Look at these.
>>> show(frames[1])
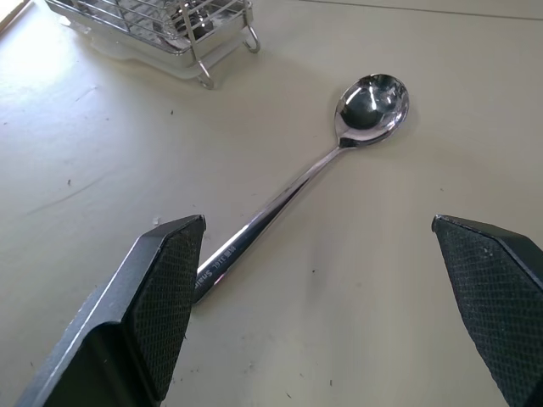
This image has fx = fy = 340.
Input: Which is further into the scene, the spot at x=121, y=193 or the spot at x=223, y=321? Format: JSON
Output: {"value": "spot at x=121, y=193"}
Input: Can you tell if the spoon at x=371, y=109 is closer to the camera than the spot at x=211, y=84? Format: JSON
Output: {"value": true}
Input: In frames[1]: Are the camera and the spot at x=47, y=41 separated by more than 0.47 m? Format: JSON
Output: {"value": false}
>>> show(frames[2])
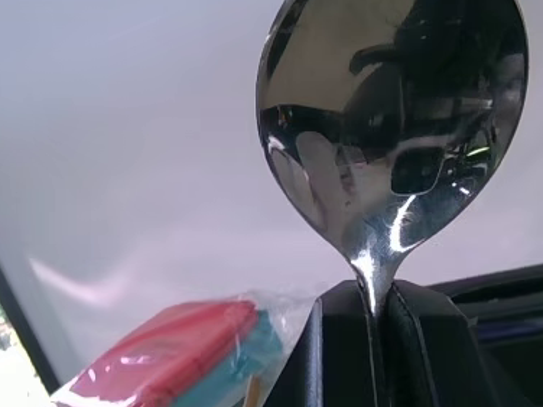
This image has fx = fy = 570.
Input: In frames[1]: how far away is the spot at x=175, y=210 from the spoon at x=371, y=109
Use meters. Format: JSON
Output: {"value_m": 0.132}
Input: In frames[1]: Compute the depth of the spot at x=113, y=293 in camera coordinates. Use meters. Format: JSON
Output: {"value_m": 0.063}
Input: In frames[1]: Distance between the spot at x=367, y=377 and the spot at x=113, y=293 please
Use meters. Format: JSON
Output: {"value_m": 0.110}
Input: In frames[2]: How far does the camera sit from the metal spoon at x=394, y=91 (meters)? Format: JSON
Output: {"value_m": 0.101}
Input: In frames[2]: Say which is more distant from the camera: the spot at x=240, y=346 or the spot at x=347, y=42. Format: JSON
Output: {"value": "spot at x=240, y=346"}
